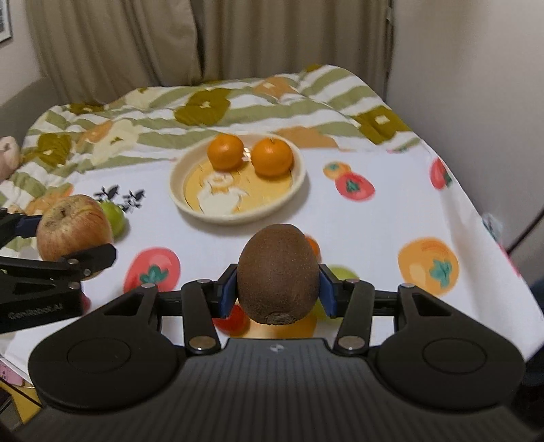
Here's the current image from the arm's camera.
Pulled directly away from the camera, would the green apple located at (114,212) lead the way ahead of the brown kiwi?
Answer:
yes
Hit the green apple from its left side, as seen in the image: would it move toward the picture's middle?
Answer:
yes
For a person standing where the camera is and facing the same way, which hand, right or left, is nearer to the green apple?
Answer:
left
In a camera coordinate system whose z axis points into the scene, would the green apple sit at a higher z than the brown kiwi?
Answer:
yes
